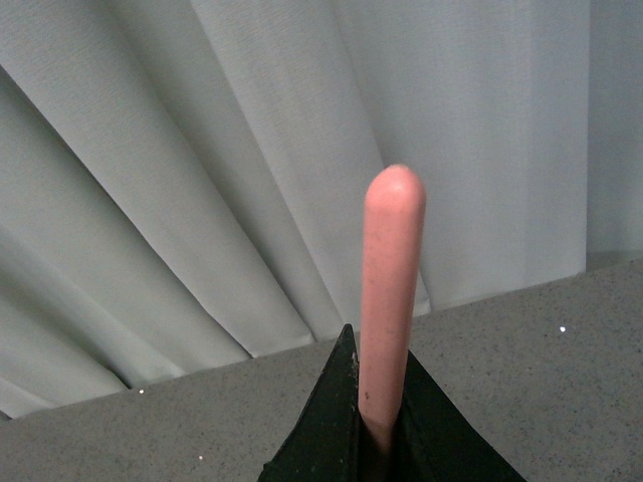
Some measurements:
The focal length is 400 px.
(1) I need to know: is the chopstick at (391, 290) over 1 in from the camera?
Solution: yes
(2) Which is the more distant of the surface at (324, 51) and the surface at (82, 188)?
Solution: surface at (82, 188)
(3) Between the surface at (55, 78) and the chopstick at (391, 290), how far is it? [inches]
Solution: 11.0
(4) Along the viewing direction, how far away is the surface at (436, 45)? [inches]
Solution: 11.1
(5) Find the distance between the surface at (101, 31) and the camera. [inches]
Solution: 9.9
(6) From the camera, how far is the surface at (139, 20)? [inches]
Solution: 10.5
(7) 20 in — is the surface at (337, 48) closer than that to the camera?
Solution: yes
